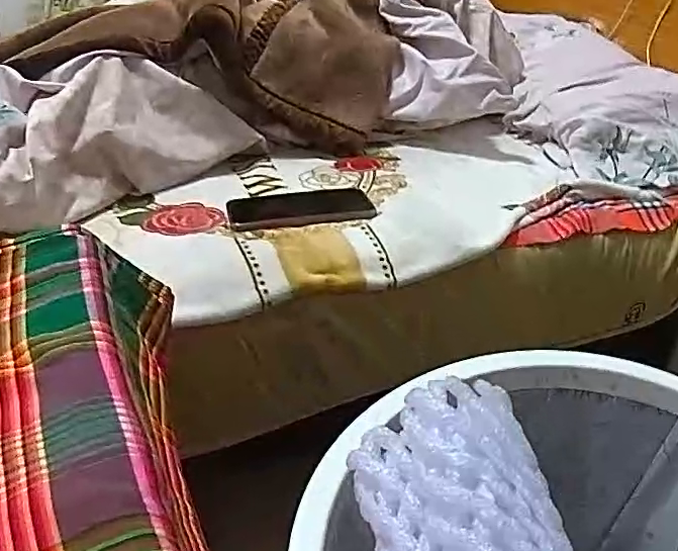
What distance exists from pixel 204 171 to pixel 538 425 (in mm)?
629

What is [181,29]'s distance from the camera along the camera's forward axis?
789 millimetres

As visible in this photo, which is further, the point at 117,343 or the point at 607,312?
the point at 607,312

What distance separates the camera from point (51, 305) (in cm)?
33.0

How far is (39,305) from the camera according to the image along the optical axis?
0.33 meters

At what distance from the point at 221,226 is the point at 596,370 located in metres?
0.47

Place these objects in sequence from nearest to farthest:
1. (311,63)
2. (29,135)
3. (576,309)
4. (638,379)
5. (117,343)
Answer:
(638,379) < (117,343) < (29,135) < (576,309) < (311,63)

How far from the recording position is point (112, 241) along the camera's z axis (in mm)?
640

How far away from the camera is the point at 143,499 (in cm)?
22.0

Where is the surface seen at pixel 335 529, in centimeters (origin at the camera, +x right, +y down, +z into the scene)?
(-0.3, 8.7, 20.6)

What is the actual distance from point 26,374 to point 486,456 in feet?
0.81

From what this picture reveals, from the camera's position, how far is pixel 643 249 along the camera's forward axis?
0.73 metres

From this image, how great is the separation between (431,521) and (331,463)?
0.395 ft

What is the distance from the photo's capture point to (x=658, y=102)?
0.87 m

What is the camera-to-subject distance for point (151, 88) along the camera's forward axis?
75.7 cm

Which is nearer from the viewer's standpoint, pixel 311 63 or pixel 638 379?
pixel 638 379

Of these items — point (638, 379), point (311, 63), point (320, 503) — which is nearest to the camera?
point (320, 503)

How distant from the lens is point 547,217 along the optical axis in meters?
0.71

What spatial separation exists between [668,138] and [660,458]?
71.8 centimetres

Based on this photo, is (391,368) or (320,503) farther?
(391,368)

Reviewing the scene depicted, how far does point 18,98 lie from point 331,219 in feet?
1.39

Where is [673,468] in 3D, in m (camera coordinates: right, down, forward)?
(0.166, 0.092, 0.268)

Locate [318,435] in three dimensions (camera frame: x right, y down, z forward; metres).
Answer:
(-0.027, 0.193, 0.750)
